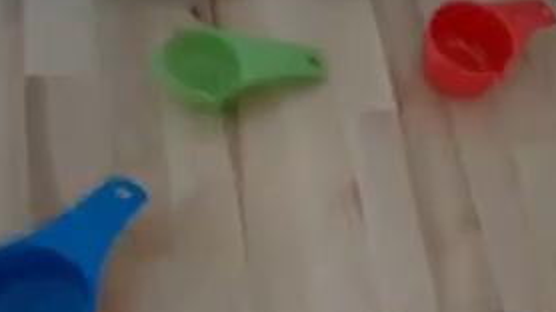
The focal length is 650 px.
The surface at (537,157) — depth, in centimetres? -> ~53 centimetres
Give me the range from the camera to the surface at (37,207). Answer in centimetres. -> ~48 centimetres
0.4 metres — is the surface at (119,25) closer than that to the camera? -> no
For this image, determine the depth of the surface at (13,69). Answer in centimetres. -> ~54 centimetres
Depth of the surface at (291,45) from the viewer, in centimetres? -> ~54 centimetres
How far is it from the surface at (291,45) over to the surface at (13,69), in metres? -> ~0.20 metres
